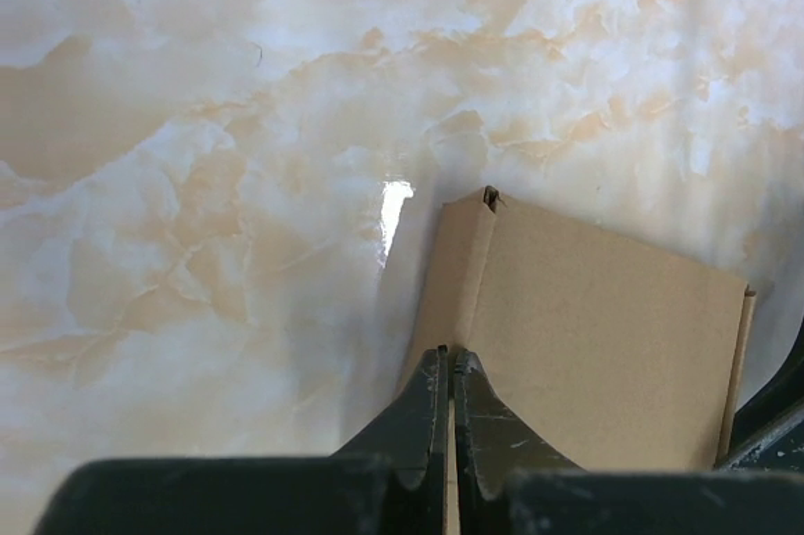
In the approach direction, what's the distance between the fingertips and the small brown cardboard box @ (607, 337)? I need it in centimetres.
2.6 centimetres
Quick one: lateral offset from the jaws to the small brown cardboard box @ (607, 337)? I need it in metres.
Right 0.052 metres
